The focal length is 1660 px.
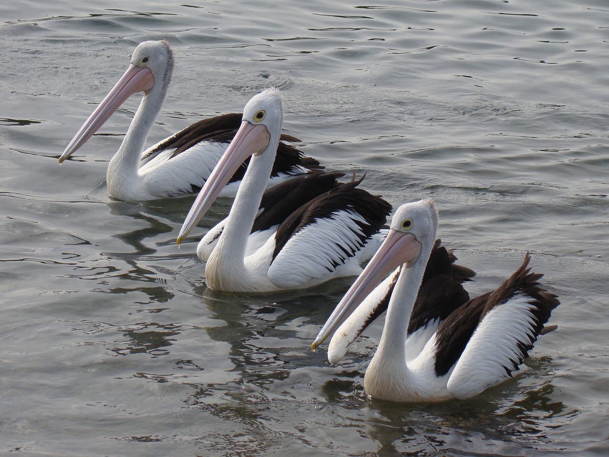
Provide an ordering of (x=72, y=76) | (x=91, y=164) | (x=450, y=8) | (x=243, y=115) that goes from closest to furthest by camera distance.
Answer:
(x=243, y=115)
(x=91, y=164)
(x=72, y=76)
(x=450, y=8)

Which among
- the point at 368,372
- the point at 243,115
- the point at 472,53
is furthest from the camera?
the point at 472,53

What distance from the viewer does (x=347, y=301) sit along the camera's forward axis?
7324mm

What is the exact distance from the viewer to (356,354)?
8.54 metres

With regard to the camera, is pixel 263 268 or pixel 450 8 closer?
pixel 263 268

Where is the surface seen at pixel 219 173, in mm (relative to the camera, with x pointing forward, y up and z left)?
(9609, 316, 492)

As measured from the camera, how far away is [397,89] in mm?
17578

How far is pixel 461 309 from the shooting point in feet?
26.5

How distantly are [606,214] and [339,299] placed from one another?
10.1ft

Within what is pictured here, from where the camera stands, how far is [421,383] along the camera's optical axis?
7586mm

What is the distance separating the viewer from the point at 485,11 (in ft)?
80.4

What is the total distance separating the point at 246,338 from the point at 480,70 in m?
10.9

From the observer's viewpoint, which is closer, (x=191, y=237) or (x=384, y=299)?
(x=384, y=299)

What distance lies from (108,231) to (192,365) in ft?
10.9

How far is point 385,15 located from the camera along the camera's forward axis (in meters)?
23.7

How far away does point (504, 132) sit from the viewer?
51.1 ft

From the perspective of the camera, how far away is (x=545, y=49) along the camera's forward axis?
20.9 meters

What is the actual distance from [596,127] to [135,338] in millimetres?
8248

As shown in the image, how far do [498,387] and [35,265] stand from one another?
10.5 ft

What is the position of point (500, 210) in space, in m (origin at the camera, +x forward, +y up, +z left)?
(12.29, 0.13, -1.45)

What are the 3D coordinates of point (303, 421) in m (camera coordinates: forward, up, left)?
(7.26, -0.84, 0.01)

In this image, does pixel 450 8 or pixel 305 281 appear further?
pixel 450 8

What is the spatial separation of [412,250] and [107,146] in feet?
23.9
